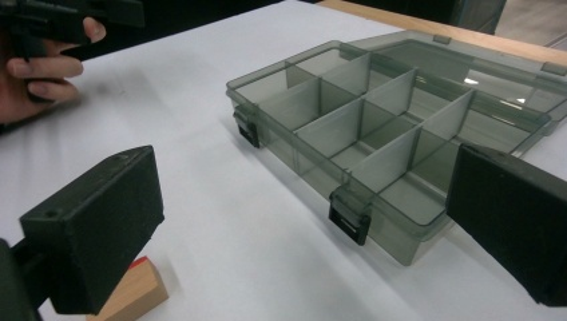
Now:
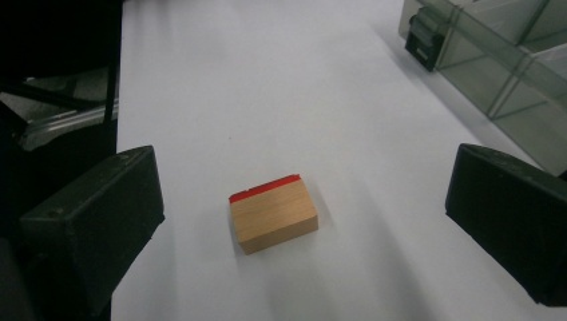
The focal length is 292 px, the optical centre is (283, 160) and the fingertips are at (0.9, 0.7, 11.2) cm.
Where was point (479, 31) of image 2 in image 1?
[269, 119]
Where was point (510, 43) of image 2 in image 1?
[286, 128]
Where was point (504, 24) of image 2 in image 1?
[291, 111]
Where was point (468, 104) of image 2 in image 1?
[286, 168]
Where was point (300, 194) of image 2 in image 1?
[141, 274]
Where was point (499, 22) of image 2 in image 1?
[286, 110]
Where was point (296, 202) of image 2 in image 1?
[136, 283]
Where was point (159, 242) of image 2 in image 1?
out of view
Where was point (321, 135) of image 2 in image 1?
[175, 217]
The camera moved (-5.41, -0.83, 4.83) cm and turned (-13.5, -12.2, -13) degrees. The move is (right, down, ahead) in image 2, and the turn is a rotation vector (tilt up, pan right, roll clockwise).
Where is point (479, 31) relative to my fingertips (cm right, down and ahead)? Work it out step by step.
In image 1: (269, 119)
Lens distortion: small
Without the rotation = (269, 119) rotated by (13.5, 12.2, 13) degrees = (351, 49)
Shift in x = 351 − 479 = -128 px
Pixels from centre = 351 − 283 = 68 px
Depth = (focal length × move right − pixels from centre × move ahead) / shift = (292 × (-5.41) − 68 × 4.83) / (-128) = (-1579.72 − 328.44) / (-128) = -1908.16 / (-128) = 14.9 cm
Right of the camera ≈ 10.1 cm
Down from the camera ≈ -6.7 cm
From the fingertips = (right, down, depth) − fingertips = (10.1, -6.7, 14.9) − (0.9, 0.7, 11.2) = (9.2, -7.4, 3.7) cm
Would the fingertips close on that exact spot? no
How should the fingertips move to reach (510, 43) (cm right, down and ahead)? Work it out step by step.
In image 1: (286, 128)
Lens distortion: small
Without the rotation = (286, 128) rotated by (13.5, 12.2, 13) degrees = (367, 63)
Shift in x = 367 − 510 = -143 px
Pixels from centre = 367 − 283 = 84 px
Depth = (focal length × move right − pixels from centre × move ahead) / shift = (292 × (-5.41) − 84 × 4.83) / (-143) = (-1579.72 − 405.72) / (-143) = -1985.44 / (-143) = 13.9 cm
Right of the camera = (x − centre x) × depth / focal length = (510 − 283) × 13.9 / 292 = 10.8 cm
Down from the camera = (y − centre y) × depth / focal length = (43 − 160) × 13.9 / 292 = -5.6 cm
From the fingertips = (right, down, depth) − fingertips = (10.8, -5.6, 13.9) − (0.9, 0.7, 11.2) = (9.9, -6.3, 2.7) cm
Would the fingertips close on that exact spot? no
